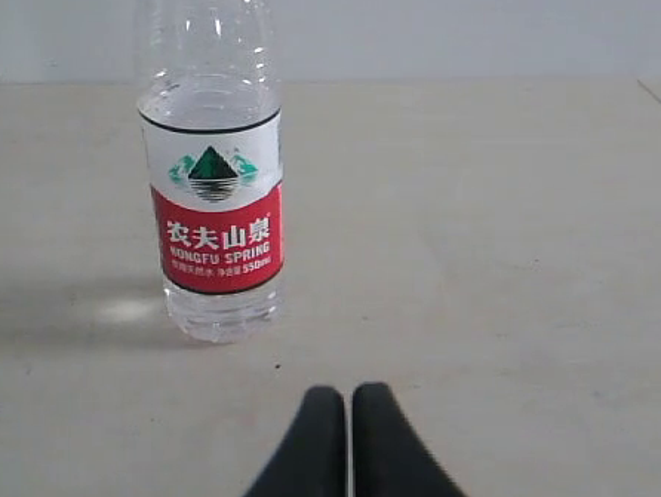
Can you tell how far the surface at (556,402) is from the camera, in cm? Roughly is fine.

36 centimeters

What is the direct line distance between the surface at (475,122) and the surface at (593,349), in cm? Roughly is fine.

28 centimeters

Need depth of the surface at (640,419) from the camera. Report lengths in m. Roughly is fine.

0.36 meters

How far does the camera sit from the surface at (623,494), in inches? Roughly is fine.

13 inches

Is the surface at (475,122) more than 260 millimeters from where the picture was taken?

Yes

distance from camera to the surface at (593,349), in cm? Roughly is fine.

39 centimeters

